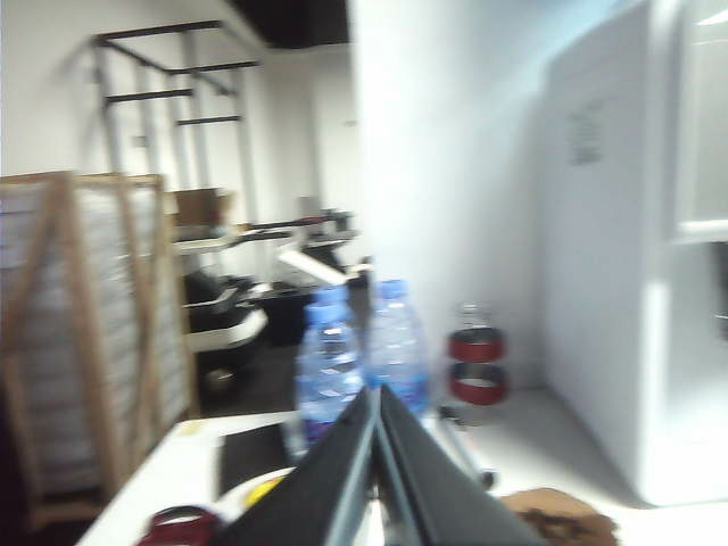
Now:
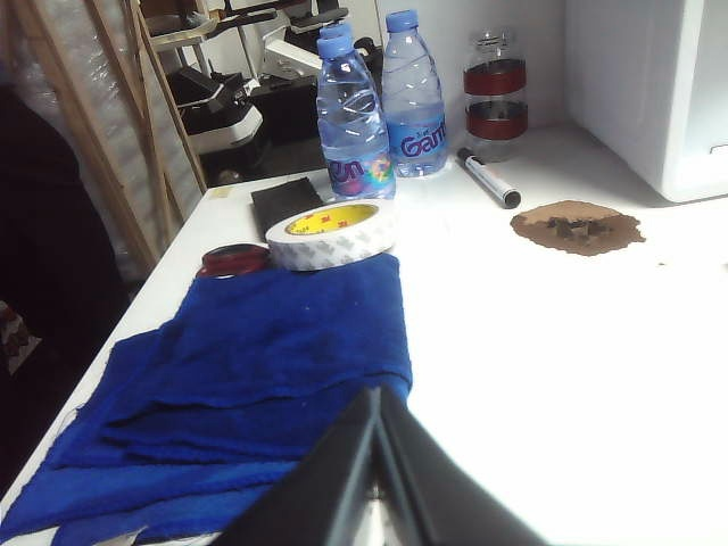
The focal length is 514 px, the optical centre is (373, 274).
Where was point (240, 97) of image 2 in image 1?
[247, 300]
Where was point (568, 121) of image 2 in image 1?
[547, 387]
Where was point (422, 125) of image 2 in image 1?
[402, 383]
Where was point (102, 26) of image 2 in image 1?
[129, 235]
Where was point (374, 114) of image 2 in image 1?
[354, 374]
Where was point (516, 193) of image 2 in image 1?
[494, 474]
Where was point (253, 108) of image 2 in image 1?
[258, 311]
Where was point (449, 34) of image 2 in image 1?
[433, 300]
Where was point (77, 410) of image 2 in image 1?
out of view
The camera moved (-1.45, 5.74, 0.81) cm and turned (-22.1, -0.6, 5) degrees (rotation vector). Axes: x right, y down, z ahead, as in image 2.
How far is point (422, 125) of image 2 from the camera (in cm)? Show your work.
Match in image 1: (402, 383)
Lens distortion: small
With the camera's turn undone = (402, 383) rotated by (22.1, 0.6, -5) degrees = (408, 179)
Disparity in y = 179 - 125 = 54 px
Pixels from centre = 179 - 274 = -95 px
Depth = (focal length × move down - pixels from centre × move ahead) / disparity = (514 × 5.74 - (-95) × 0.81) / 54 = (2950.36 - (-76.95)) / 54 = 3027.31 / 54 = 56.1 cm
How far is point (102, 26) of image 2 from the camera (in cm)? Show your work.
Match in image 1: (129, 235)
Lens distortion: small
With the camera's turn undone = (129, 235) rotated by (22.1, 0.6, -5) degrees = (99, 44)
Disparity in y = 44 - 26 = 18 px
Pixels from centre = 44 - 274 = -230 px
Depth = (focal length × move down - pixels from centre × move ahead) / disparity = (514 × 5.74 - (-230) × 0.81) / 18 = (2950.36 - (-186.3)) / 18 = 3136.66 / 18 = 174.3 cm
